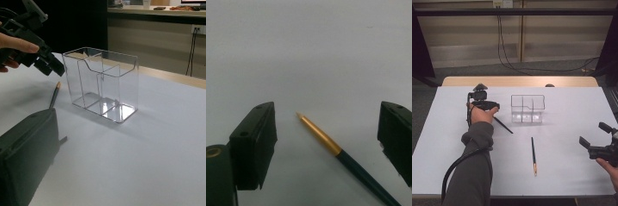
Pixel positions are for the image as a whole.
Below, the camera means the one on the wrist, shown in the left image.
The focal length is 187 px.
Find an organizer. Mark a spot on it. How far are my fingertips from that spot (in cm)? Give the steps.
Where the fingertips would meet: pixel (145, 113), depth ≈ 11.2 cm
Organizer: pixel (100, 83), depth ≈ 29.5 cm
Forward = object depth − fingertip depth = 29.5 − 11.2 = 18.3 cm
Right of the fingertips ≈ -5.5 cm
Down from the fingertips ≈ -3.6 cm
Total distance = √(forward² + right² + down²) = √(18.3² + (-5.5)² + (-3.6)²) = 19.4 cm
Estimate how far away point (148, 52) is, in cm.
167.3
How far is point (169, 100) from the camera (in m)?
0.379
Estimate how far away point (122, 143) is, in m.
0.274
